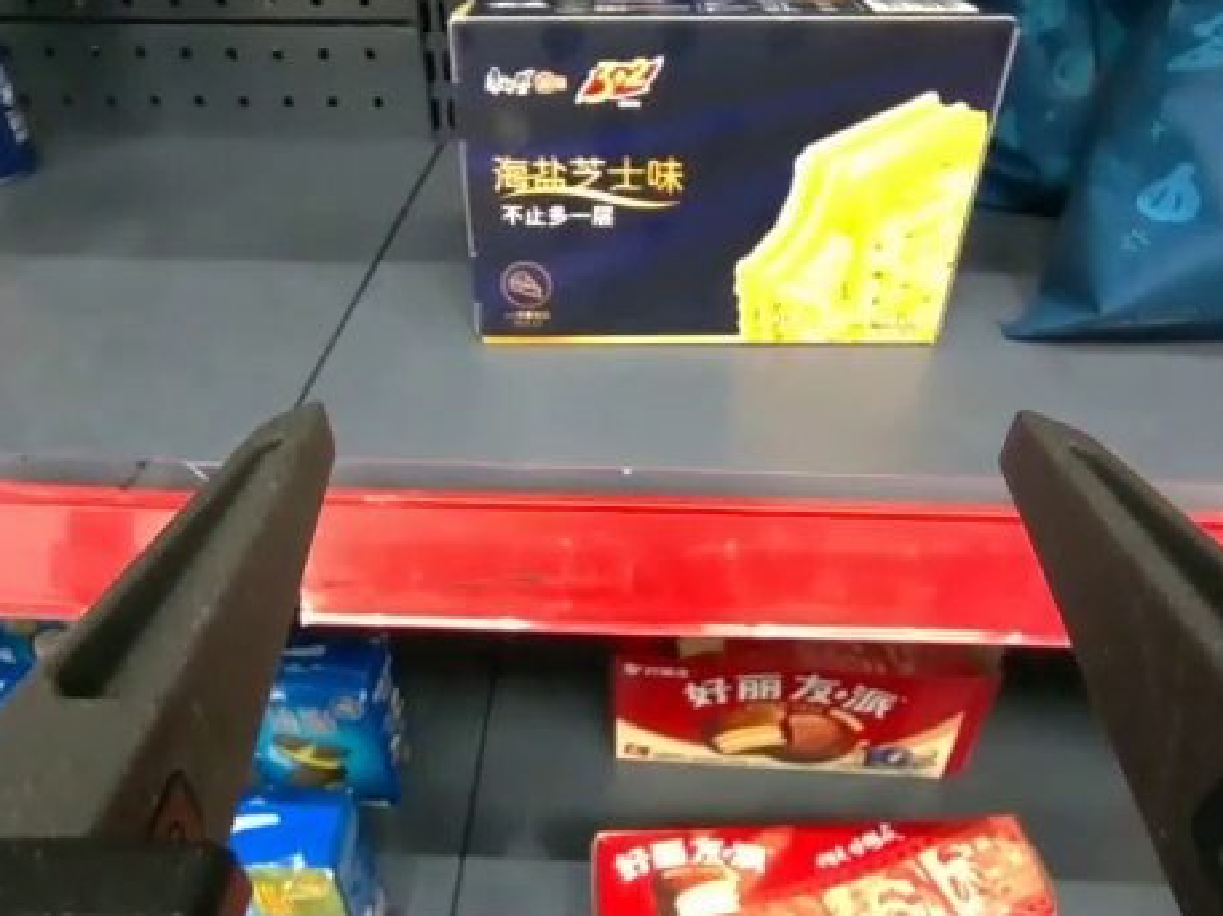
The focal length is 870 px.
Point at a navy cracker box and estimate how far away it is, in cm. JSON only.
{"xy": [726, 143], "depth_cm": 26.7}
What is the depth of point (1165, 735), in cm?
8.8
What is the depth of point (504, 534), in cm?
24.9
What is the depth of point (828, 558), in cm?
24.7
